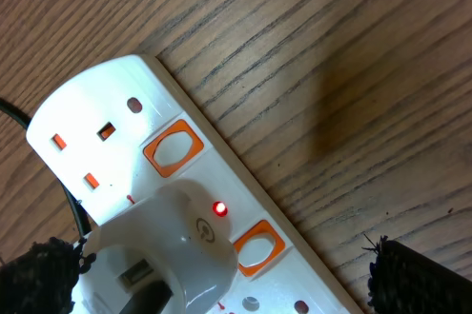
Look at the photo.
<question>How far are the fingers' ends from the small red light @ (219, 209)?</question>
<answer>About 33 mm.</answer>
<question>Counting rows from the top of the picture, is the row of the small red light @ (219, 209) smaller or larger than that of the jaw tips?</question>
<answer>Smaller.</answer>
